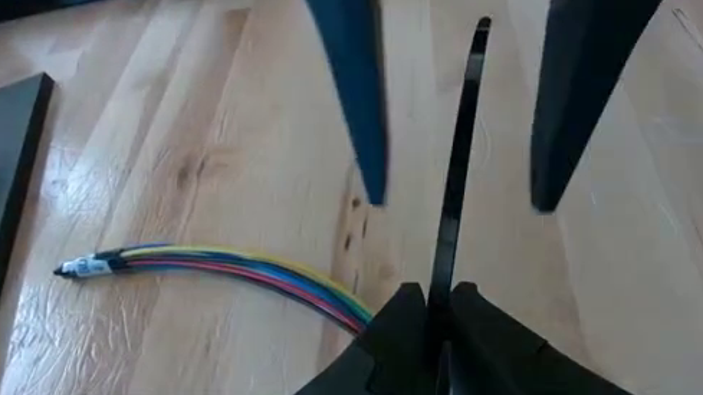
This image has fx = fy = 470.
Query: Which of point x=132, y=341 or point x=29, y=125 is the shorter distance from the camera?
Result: Point x=132, y=341 is in front.
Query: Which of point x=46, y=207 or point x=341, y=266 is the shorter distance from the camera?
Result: Point x=341, y=266 is in front.
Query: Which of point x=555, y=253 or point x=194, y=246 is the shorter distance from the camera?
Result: Point x=555, y=253 is in front.
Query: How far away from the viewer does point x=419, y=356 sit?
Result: Its depth is about 6.8 cm.
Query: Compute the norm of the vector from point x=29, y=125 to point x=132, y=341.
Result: My estimate is 19.6 cm.
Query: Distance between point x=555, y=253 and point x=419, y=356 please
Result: The distance is about 12.9 cm.
